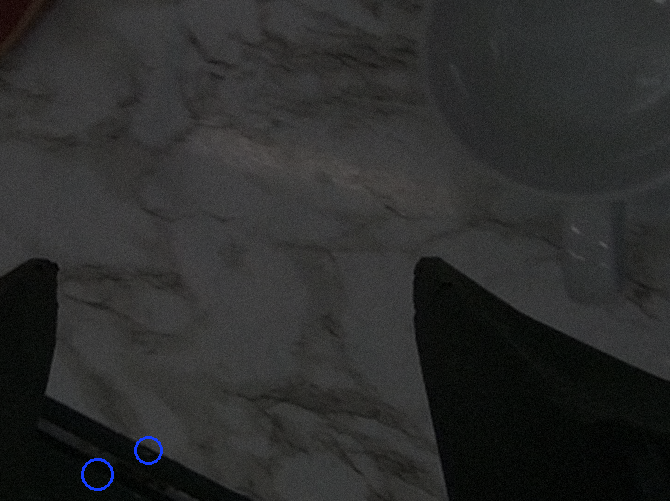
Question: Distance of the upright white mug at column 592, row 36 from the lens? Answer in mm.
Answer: 276 mm

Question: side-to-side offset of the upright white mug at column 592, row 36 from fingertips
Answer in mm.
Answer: Right: 133 mm

